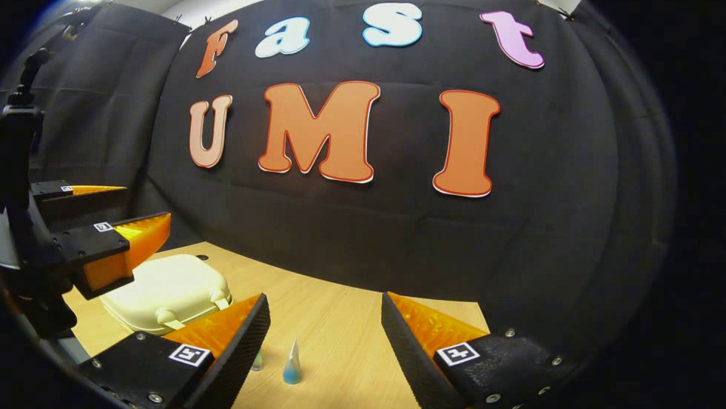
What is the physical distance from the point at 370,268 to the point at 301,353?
1.136ft

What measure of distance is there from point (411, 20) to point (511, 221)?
2.267 feet

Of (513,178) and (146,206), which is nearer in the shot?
(513,178)

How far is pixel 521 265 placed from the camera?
0.556 metres

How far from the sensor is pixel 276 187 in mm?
678

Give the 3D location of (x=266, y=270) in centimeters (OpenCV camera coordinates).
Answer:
(-31.6, 25.4, 72.9)

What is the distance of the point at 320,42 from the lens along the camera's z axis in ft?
1.872

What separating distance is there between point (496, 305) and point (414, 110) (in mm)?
687

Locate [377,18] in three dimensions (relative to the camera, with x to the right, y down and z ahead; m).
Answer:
(0.076, -0.632, 0.515)

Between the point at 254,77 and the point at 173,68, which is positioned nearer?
the point at 254,77

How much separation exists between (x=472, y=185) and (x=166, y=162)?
1.180 metres

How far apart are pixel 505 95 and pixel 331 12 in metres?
0.625

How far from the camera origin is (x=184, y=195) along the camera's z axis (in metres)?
0.800

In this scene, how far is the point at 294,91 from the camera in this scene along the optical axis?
603mm

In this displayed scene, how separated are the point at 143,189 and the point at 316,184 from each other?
0.951 metres

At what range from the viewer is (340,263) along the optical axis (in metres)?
0.700

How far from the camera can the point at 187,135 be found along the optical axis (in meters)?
0.743

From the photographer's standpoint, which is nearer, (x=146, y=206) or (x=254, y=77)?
(x=254, y=77)

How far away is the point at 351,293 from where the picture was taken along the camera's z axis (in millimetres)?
675

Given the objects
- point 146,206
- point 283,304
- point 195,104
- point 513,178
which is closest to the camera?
point 513,178

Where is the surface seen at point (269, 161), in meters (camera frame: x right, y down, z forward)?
(-0.274, -0.145, 0.660)

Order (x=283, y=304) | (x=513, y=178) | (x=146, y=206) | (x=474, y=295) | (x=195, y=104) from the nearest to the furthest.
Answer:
1. (x=513, y=178)
2. (x=283, y=304)
3. (x=474, y=295)
4. (x=195, y=104)
5. (x=146, y=206)

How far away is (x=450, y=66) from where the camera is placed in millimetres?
493
